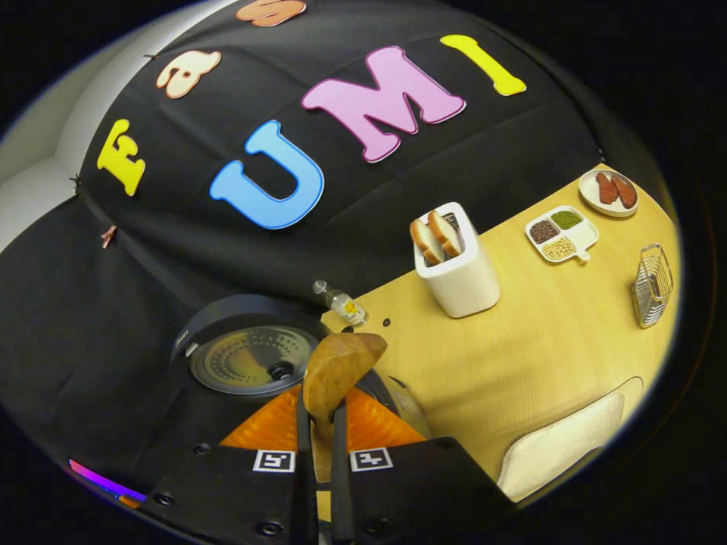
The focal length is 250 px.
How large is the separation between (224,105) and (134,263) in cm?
70.2

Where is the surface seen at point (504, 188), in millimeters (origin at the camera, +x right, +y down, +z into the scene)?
(458, -293, 629)

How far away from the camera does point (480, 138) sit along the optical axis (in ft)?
1.76

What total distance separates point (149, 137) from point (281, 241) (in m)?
0.61

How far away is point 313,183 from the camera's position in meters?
0.63

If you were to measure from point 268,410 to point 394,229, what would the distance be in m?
0.68

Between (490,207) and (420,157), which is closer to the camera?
(420,157)

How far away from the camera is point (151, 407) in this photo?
0.53m

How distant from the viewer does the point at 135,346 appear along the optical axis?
1.986 ft

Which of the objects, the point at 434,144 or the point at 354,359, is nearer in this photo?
the point at 354,359

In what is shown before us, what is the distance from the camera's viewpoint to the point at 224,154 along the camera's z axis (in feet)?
1.78

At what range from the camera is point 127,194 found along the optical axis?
1.597ft

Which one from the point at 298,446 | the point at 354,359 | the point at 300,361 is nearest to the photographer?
the point at 298,446

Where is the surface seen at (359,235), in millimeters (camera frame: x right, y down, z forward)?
(-10, -129, 733)

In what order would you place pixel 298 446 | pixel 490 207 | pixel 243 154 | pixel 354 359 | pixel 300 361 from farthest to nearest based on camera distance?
pixel 490 207
pixel 243 154
pixel 300 361
pixel 354 359
pixel 298 446

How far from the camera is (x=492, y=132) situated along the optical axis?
0.52 m

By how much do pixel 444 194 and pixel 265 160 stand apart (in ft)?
1.70

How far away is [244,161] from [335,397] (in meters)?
0.71

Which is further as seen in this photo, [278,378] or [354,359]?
[278,378]

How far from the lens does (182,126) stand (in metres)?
0.44

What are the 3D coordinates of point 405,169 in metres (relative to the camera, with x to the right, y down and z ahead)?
(0.126, -0.317, 0.611)

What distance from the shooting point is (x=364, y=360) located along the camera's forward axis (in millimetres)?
105

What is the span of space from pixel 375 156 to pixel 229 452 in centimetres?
68.8
